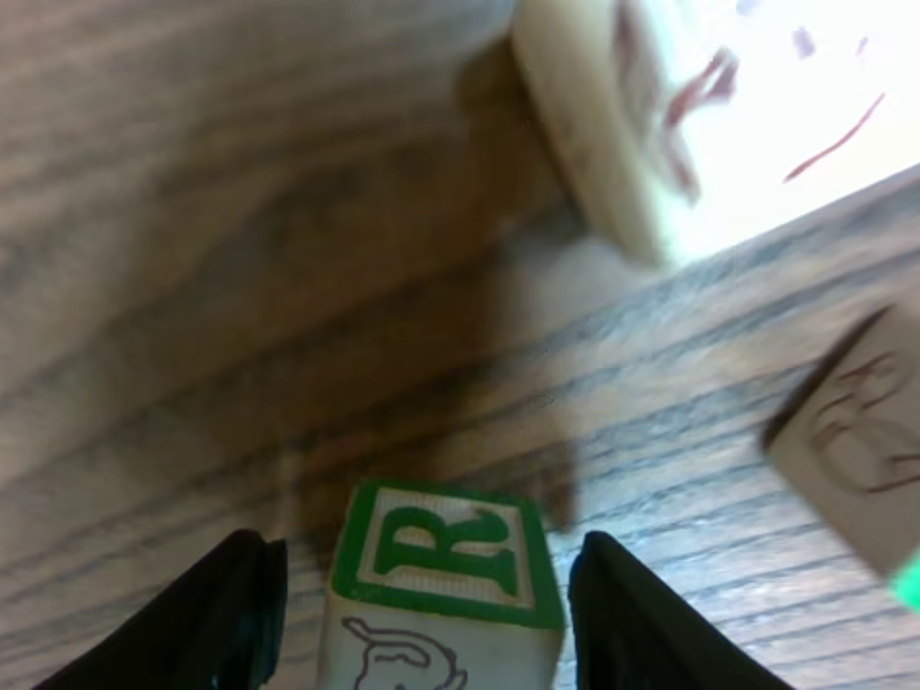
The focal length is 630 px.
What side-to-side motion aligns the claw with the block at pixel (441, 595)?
0.2 inches to the right.
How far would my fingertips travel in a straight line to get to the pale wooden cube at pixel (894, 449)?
2.6 inches.
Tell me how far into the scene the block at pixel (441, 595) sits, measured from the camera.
3.1 inches.
